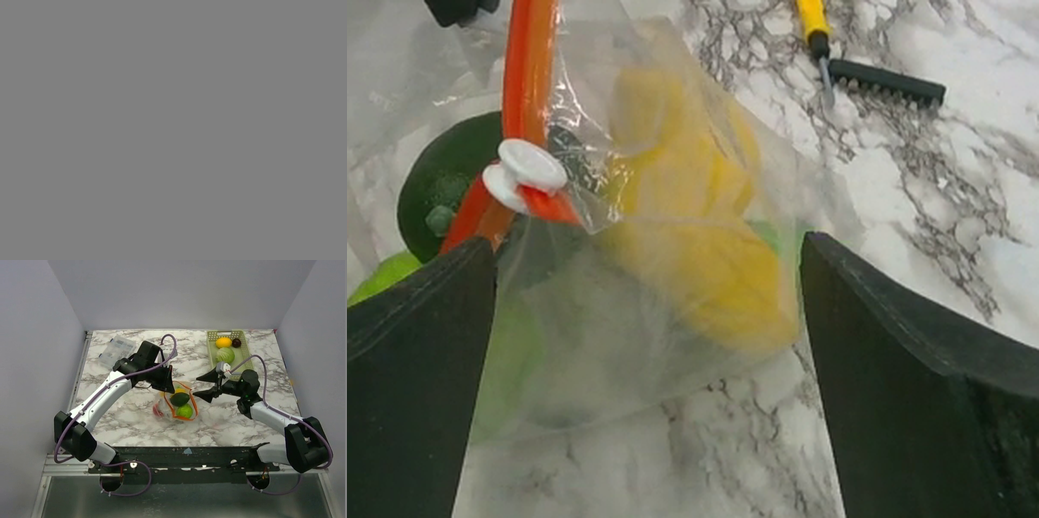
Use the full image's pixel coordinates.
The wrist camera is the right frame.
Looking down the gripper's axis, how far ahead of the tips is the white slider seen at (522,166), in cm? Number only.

0.8

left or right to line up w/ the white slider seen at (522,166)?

left

